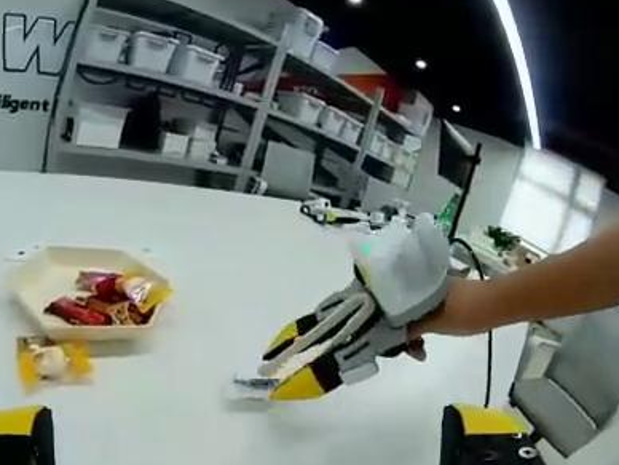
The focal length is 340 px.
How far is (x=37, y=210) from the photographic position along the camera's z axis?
0.547 m

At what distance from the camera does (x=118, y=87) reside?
2236 millimetres

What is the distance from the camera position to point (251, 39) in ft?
8.089

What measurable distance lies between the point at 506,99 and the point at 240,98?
4354 millimetres

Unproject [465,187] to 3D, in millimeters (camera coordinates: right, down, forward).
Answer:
(1088, -322, 2159)

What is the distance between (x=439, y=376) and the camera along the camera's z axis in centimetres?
50.0

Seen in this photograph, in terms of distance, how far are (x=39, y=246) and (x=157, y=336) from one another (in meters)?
0.288

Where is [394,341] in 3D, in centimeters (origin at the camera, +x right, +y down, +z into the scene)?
(7.6, 9.0, 27.3)

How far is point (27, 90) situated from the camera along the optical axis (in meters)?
1.682

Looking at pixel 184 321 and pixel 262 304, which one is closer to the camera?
pixel 184 321

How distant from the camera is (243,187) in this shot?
273.5cm

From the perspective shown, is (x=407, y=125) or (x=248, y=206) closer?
(x=248, y=206)

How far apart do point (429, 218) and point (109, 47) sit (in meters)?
2.277

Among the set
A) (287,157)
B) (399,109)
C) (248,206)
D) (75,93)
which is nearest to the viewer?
(248,206)

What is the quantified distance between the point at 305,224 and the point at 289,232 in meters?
0.205

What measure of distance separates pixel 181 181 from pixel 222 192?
5.884 ft

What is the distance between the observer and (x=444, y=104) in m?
5.520

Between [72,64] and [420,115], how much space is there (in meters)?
4.784

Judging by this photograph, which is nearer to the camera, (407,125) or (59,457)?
(59,457)

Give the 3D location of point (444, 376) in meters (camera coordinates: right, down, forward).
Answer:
(0.238, 0.232, 0.503)

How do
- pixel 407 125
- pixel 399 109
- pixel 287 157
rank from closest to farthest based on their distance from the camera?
pixel 287 157 → pixel 407 125 → pixel 399 109

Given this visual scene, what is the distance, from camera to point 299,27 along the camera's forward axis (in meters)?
2.574

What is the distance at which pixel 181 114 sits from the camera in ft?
8.962
